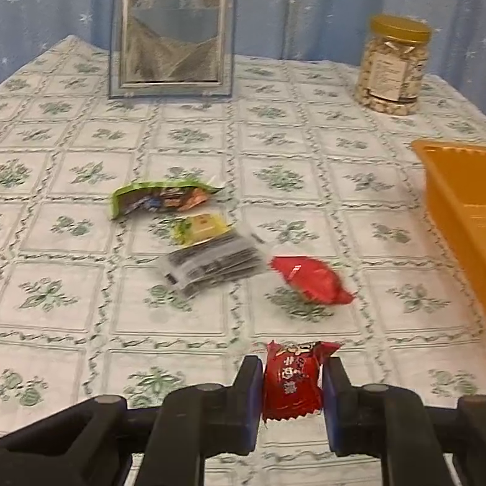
**Question:** The red bag: how wide?
A: 1.9cm B: 2.9cm
**Answer:** B

**Question:** Give the depth of the tablecloth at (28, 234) relative to the camera.
A: 12.6cm B: 21.7cm C: 37.5cm D: 64.9cm
**Answer:** C

**Question:** Estimate how far from the lens the red candy is.
A: 14.4cm B: 22.8cm C: 5.7cm D: 9.1cm
**Answer:** A

